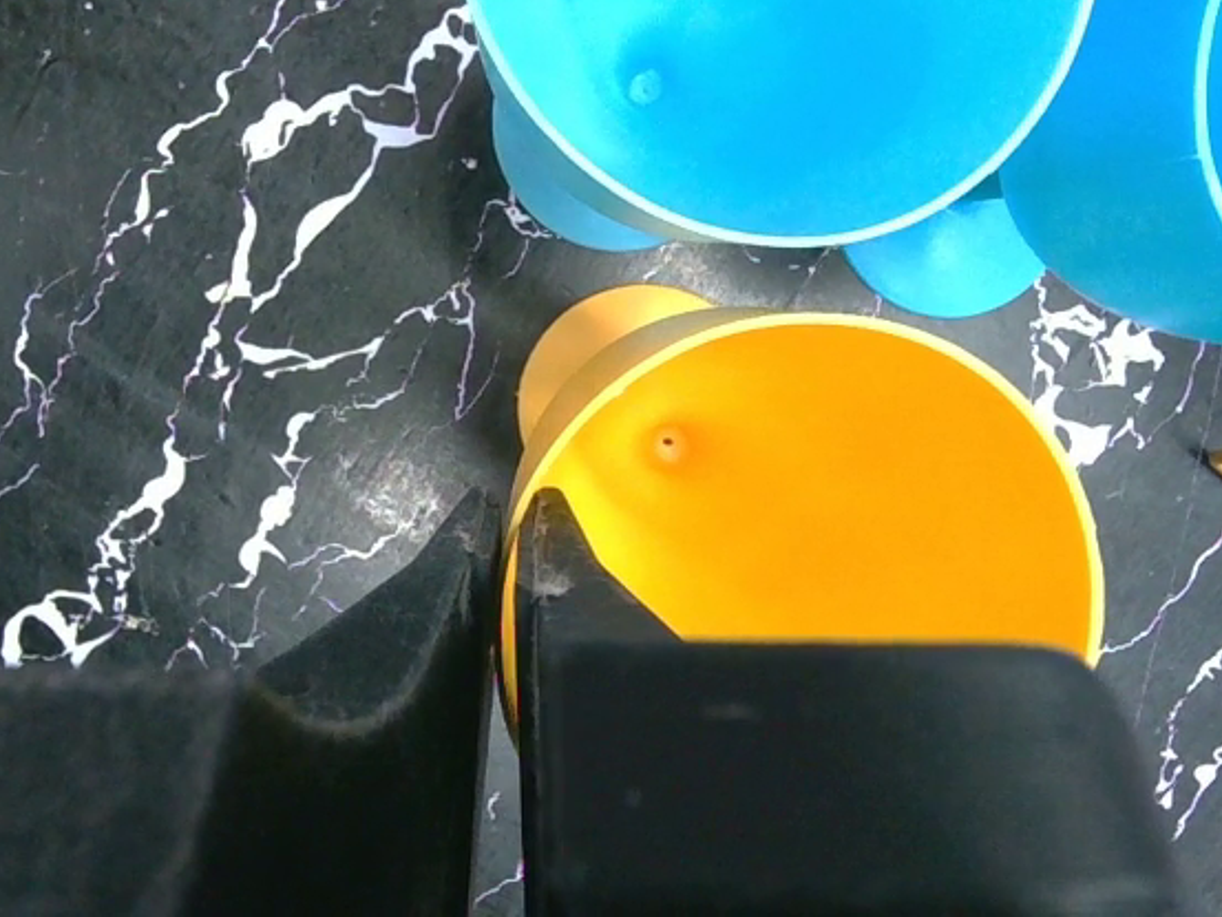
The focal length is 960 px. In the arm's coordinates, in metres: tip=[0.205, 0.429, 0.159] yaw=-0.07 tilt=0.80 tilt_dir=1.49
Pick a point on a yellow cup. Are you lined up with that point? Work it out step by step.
Yellow cup: at (814, 476)
Where the gripper would land if lowered vertically: (518, 419)
Offset right in the image ≈ 0.058 m
Offset up in the image ≈ 0.000 m
Image right, in the arm's axes = (cos(yaw), sin(yaw)) = (cos(-0.07), sin(-0.07)) = (0.998, -0.070)
Image up, in the arm's axes = (-sin(yaw), cos(yaw)) = (0.070, 0.998)
Move = offset right × image right + offset up × image up = 0.058 × (0.998, -0.070) + 0.000 × (0.070, 0.998) = (0.058, -0.004) m
Goal = tip + move = (0.205, 0.429) + (0.058, -0.004) = (0.263, 0.425) m
Distance to move = √(0.058² + (-0.004)²) = 0.058 m
Lined up (within 0.02 m)? 0.058 ≥ 0.02, so no
